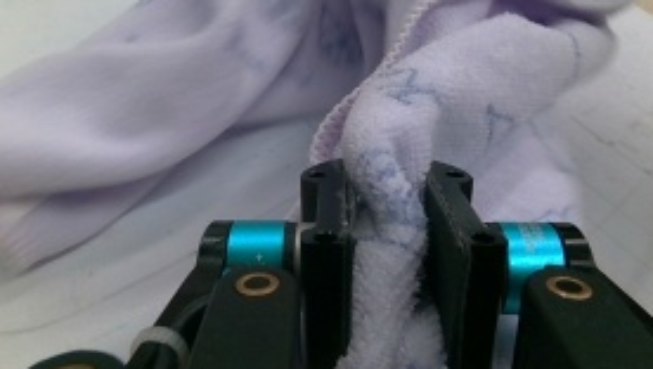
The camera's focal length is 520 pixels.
Which one is farther, camera-wise: pixel <516, 178> or pixel <401, 344>?
pixel <516, 178>

What's the camera's distance to pixel <637, 91>? Measure in centimetres. Just the number.
31.0

From the camera, how far is pixel <542, 74>? Measure in centimetres. Just the number.
15.3

Estimate the distance from the camera to pixel <632, 27>. Measure in centimetres. Just the number.
37.2

What is the distance between the camera and pixel <576, 164>? Measure in centimetres. Just the number.
24.8

Give the 3D distance separating pixel <637, 109> and pixel <516, 178>. Measure in centimetres. Just the number.
20.0

